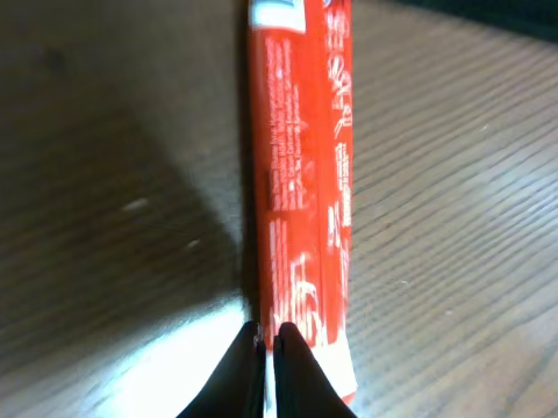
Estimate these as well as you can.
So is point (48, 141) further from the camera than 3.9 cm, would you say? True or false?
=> True.
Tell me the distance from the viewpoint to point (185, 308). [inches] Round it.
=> 4 in.
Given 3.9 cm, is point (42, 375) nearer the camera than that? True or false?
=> False.
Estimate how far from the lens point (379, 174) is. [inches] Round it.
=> 5 in.
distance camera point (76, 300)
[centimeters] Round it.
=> 9 cm.
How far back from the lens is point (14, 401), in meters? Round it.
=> 0.09 m.
